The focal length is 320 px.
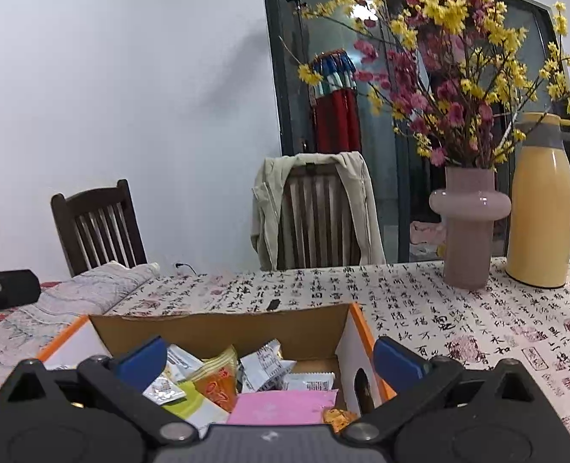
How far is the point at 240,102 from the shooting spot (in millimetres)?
1776

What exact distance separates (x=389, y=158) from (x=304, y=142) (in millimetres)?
624

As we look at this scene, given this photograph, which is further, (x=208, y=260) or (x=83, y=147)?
(x=208, y=260)

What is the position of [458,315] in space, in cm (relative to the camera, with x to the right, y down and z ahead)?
(24.4, 11.1, 38.5)

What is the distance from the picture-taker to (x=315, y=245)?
4.453 feet

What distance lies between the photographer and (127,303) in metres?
0.522

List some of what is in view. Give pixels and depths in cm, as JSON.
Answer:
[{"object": "snack packets", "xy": [265, 365], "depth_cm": 27.1}, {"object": "bench", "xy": [461, 318], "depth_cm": 37.5}, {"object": "pink vase", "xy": [468, 229], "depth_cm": 45.2}, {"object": "cardboard box", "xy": [223, 329], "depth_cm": 32.5}]

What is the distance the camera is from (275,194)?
1.320 meters

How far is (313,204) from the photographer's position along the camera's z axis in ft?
4.388

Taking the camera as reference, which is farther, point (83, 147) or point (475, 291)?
point (83, 147)

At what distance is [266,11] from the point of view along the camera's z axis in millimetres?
1696

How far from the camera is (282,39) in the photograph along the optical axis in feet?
5.823

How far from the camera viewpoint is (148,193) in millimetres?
1355

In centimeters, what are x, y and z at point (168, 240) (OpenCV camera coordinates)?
(-57.9, 3.5, 150.8)

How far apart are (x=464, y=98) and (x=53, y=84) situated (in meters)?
1.096

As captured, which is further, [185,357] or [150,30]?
[150,30]

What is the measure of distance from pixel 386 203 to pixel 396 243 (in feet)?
0.925

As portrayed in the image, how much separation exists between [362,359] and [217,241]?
1686 mm
